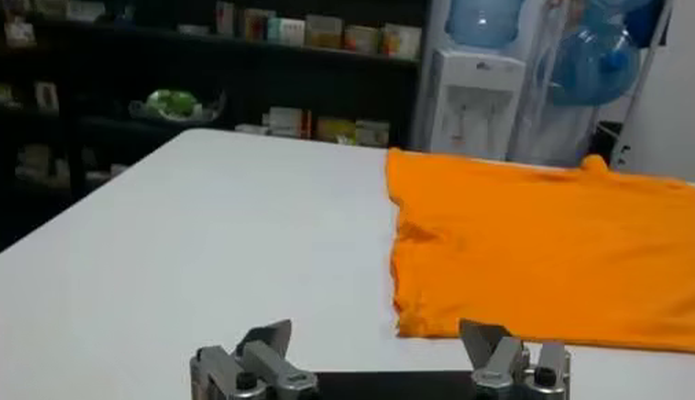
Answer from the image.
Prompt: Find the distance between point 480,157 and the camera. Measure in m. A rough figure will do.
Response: About 1.76 metres from the camera.

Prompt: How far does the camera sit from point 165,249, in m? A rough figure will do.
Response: The depth is 0.41 metres.

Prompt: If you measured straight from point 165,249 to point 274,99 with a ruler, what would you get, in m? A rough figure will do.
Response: Somewhere around 1.74 metres.

